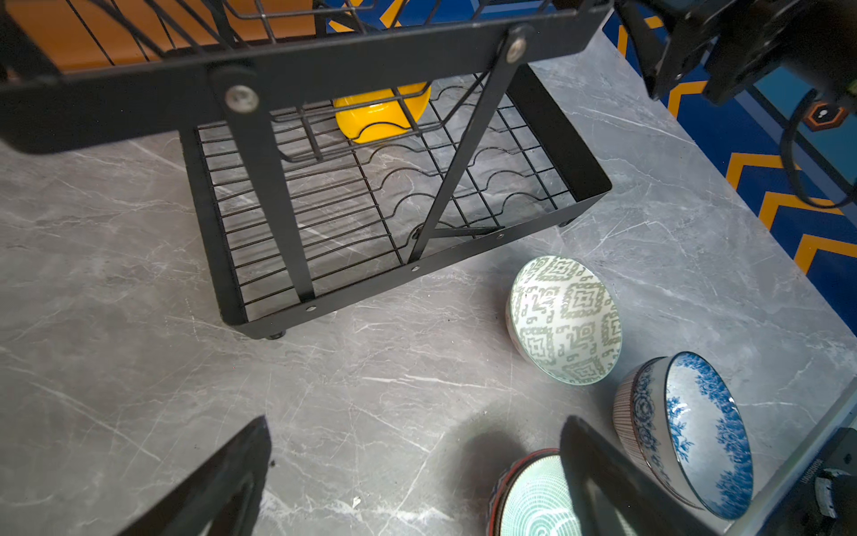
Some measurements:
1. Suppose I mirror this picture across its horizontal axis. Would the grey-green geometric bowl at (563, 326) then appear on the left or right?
right
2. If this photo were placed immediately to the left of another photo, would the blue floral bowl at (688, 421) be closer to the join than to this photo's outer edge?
yes
